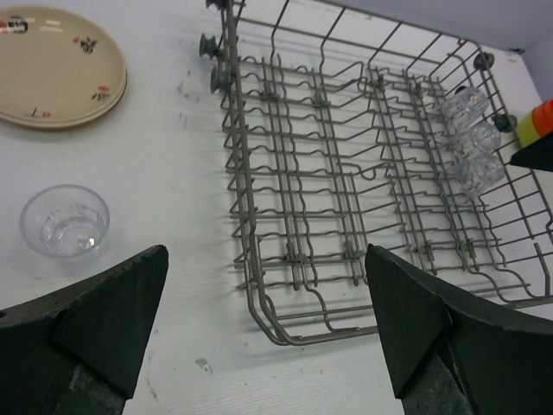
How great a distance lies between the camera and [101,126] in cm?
37.6

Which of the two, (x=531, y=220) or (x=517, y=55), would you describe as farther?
(x=517, y=55)

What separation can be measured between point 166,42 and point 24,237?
0.975ft

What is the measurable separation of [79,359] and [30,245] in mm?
290

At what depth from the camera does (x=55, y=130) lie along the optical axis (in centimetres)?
35.6

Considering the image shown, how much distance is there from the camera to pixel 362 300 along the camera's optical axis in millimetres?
420

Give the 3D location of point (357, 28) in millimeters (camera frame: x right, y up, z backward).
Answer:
(137, 332, -608)

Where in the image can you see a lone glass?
(65, 220)

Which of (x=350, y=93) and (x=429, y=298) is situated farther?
(x=350, y=93)

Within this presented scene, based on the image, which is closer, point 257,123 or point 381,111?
point 257,123

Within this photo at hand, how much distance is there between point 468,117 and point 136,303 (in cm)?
56.9

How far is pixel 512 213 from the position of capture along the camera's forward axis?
0.59 m

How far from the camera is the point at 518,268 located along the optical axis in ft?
1.78

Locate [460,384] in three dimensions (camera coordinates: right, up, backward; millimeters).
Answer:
(39, -38, -73)

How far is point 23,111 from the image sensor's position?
0.33 metres

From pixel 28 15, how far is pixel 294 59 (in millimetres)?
336

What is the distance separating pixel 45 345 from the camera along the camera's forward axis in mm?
72

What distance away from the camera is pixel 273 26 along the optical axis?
498mm
